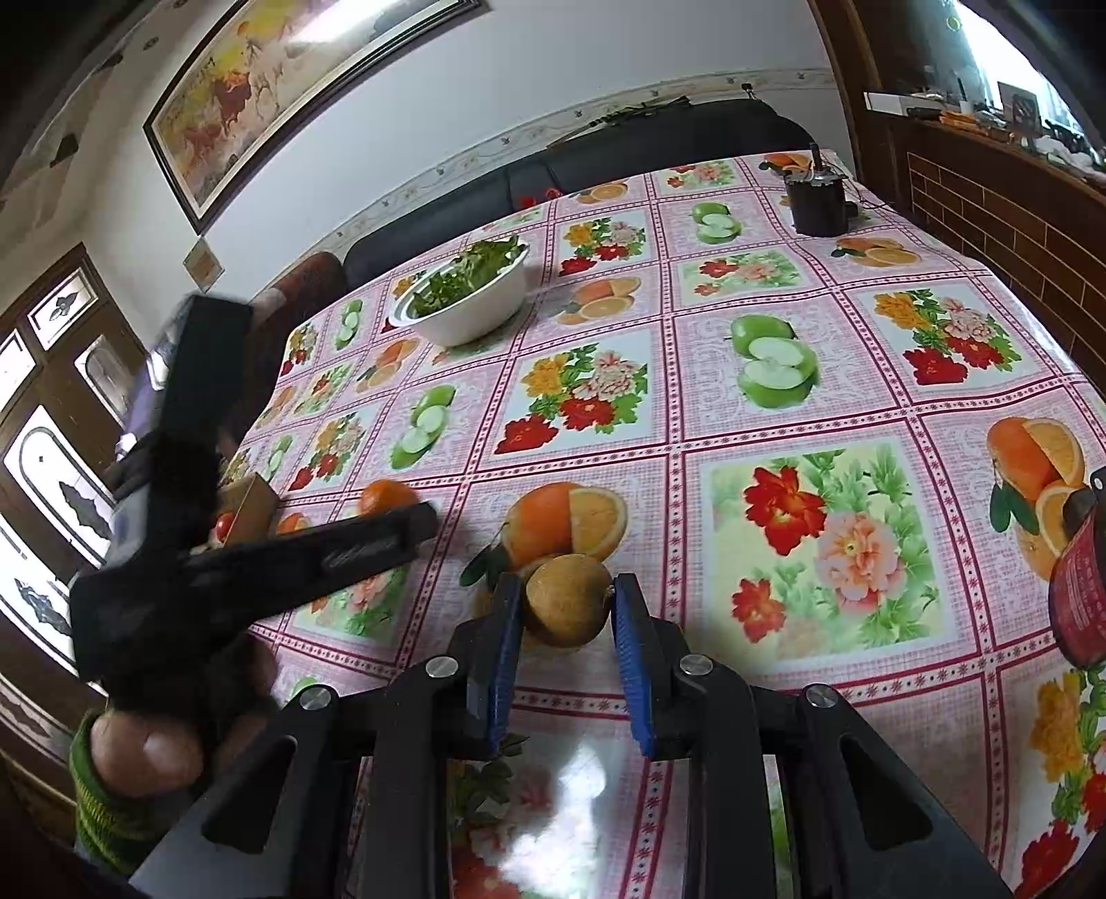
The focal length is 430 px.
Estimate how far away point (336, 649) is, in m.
0.200
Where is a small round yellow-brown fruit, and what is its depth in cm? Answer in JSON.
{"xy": [566, 610], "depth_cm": 10.9}
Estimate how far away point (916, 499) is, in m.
0.131
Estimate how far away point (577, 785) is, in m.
0.119
